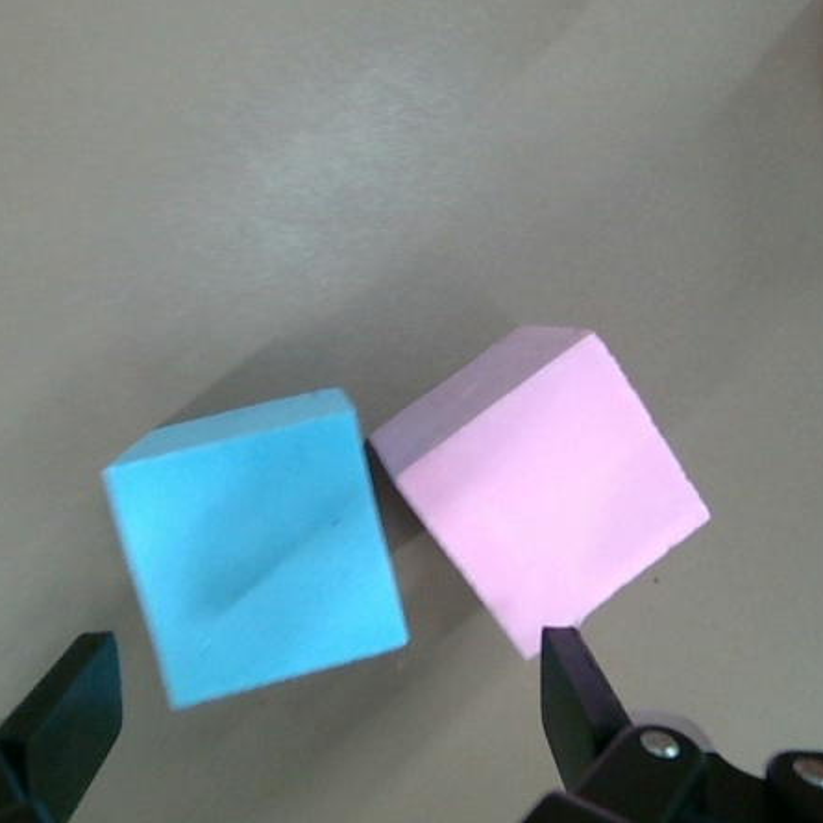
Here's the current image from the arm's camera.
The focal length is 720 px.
For the fingers to line up with the pink foam cube located at column 546, row 491, the hand should shift 5.1 cm to the right.
Only counting the approach direction, the pink foam cube located at column 546, row 491 is forward of the fingertip plane by 1.2 cm.
